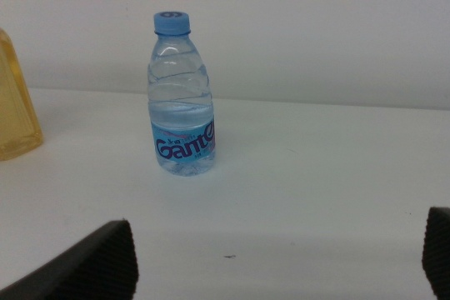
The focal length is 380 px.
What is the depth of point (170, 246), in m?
0.328
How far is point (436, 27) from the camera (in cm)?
58.3
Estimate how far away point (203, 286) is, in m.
0.295
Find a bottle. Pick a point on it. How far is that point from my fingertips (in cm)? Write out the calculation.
Where the fingertips would meet: at (283, 253), depth ≈ 11.9 cm
Bottle: at (180, 102), depth ≈ 36.7 cm
Ahead = object depth - fingertip depth = 36.7 - 11.9 = 24.8 cm
Right of the fingertips ≈ -8.6 cm
Down from the fingertips ≈ -8.0 cm
Distance = √(ahead² + right² + down²) = √(24.8² + (-8.6)² + (-8.0)²) = 27.4 cm
